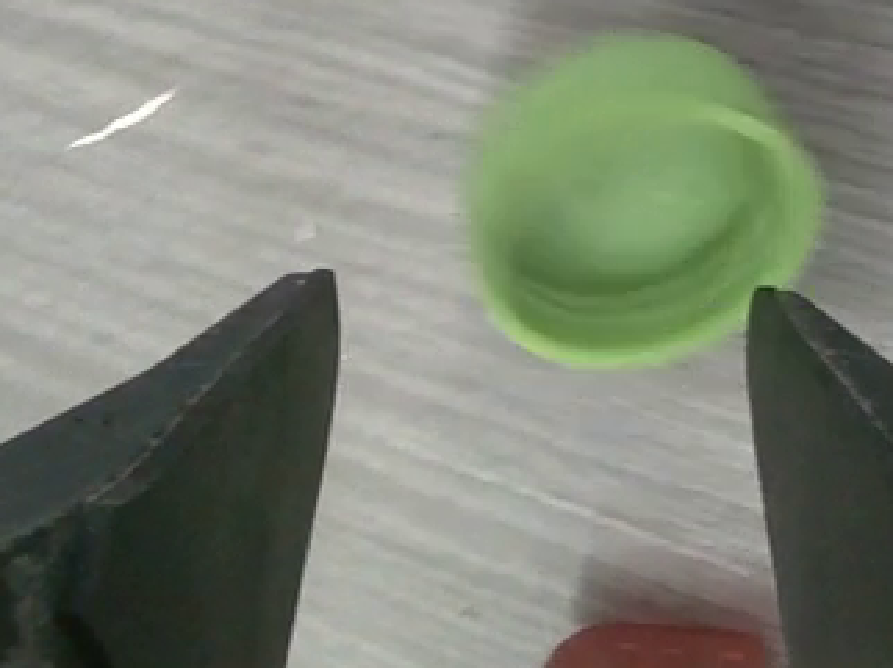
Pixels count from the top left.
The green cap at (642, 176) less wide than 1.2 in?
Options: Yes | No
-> No
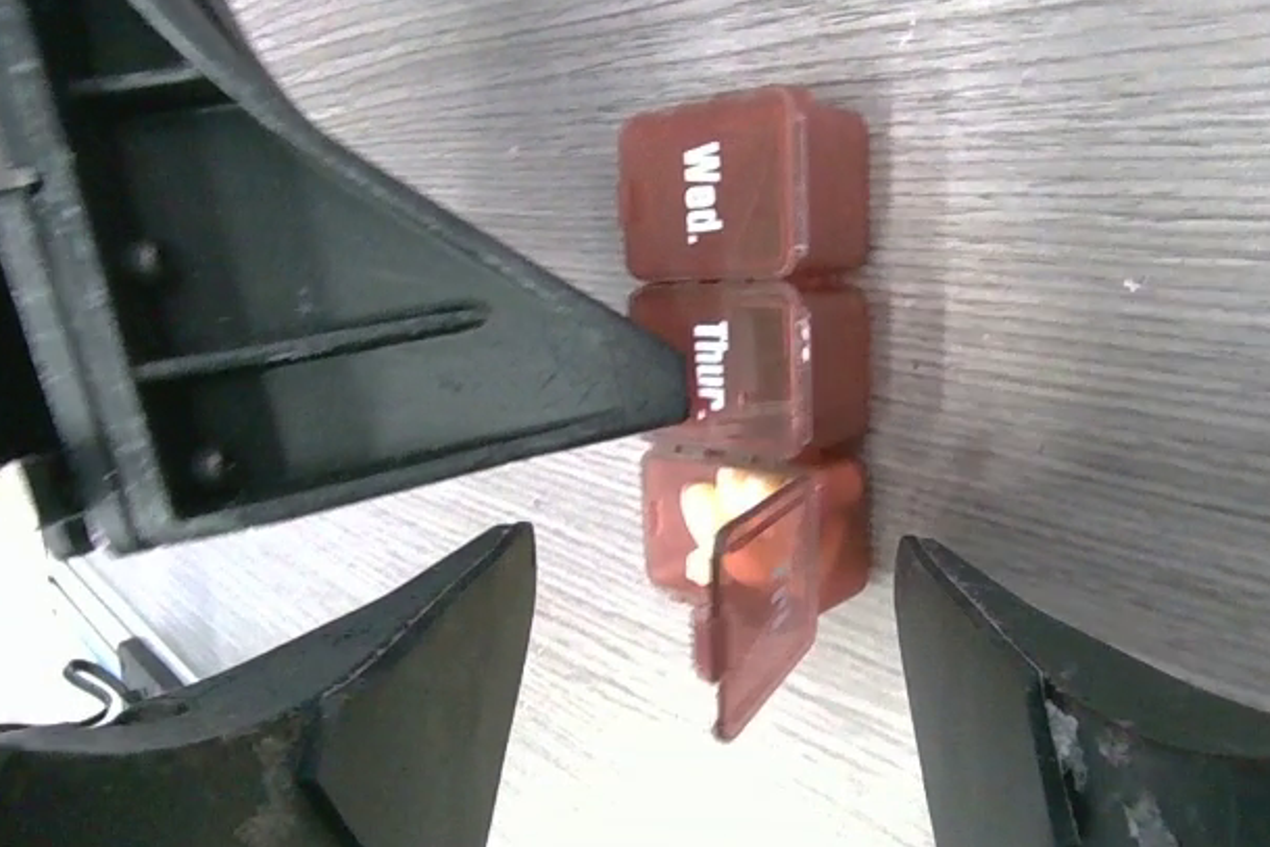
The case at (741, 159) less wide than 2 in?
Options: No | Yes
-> Yes
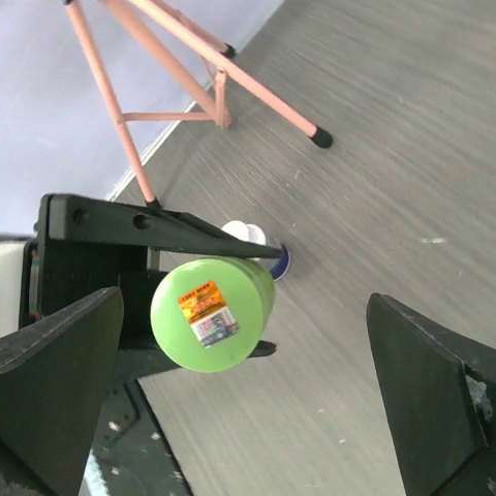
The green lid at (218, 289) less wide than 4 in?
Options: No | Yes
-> Yes
